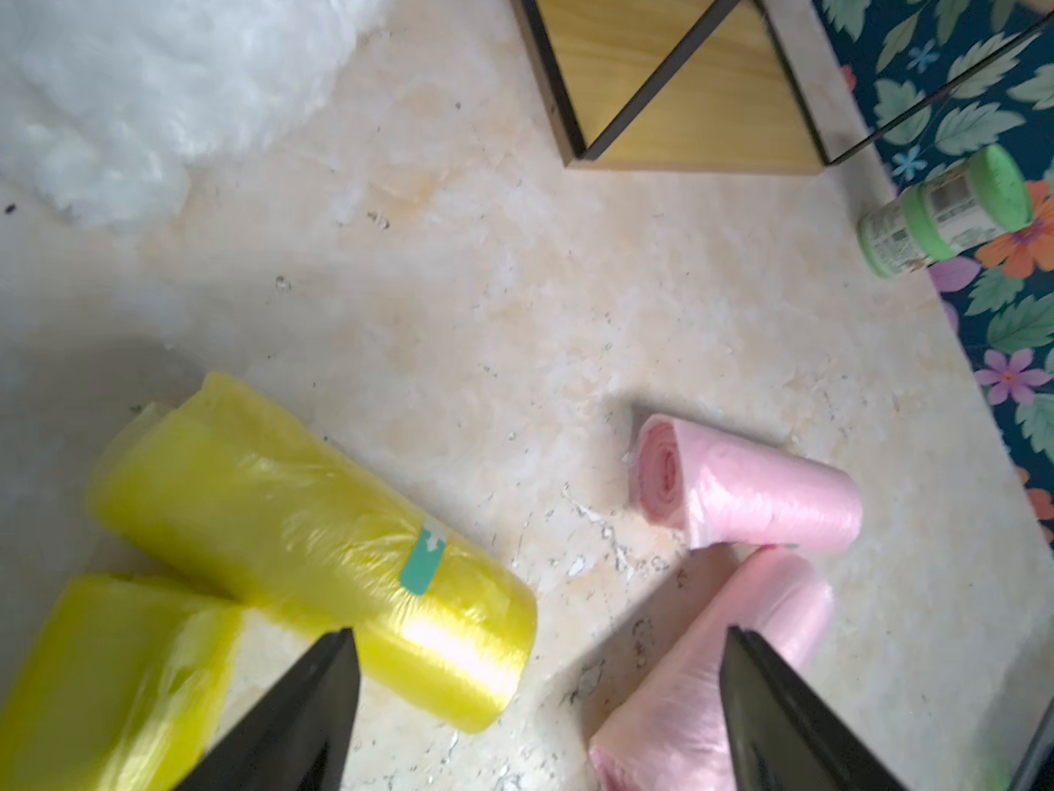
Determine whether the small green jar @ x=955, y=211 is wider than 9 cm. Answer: No.
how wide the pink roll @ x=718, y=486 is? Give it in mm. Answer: I'd estimate 50 mm.
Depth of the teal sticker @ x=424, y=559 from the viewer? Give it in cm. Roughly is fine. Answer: Somewhere near 17 cm.
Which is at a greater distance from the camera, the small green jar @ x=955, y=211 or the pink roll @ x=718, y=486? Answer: The small green jar sits farther back.
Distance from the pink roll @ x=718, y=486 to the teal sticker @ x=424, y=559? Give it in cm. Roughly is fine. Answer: Around 14 cm, point to point.
